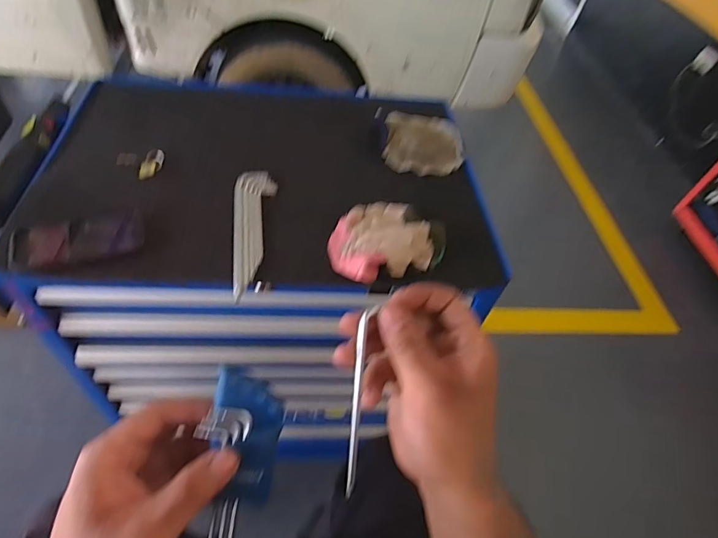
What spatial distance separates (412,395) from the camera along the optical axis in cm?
26.6

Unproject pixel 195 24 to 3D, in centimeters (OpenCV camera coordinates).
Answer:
(-64.6, -96.7, 170.8)

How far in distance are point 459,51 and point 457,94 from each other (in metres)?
0.176

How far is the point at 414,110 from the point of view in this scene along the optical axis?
0.872m

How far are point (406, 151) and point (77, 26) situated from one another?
171.4 centimetres

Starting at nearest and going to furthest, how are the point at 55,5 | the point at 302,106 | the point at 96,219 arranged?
the point at 96,219 → the point at 302,106 → the point at 55,5

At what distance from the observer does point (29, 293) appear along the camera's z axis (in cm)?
56.0

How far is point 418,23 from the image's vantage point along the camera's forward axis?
1802 mm

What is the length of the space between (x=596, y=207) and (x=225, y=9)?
2.015 m

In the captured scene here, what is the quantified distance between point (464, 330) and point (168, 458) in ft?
0.694

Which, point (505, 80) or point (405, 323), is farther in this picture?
point (505, 80)

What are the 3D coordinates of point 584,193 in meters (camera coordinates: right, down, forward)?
(1.220, -0.413, 2.474)

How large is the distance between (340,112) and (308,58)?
4.228 feet

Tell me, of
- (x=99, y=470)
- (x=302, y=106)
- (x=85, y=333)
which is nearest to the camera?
(x=99, y=470)

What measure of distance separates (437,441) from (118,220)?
1.706 feet

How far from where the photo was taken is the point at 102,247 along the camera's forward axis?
547 mm

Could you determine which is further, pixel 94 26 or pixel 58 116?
pixel 94 26

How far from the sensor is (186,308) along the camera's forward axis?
2.349ft

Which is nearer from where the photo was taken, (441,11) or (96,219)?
(96,219)

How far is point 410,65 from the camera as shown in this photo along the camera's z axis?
1.898 meters

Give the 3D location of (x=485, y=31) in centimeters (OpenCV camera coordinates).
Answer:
(51.6, -97.6, 184.0)

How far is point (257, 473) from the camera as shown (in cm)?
26.5

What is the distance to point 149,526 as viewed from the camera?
8.70 inches
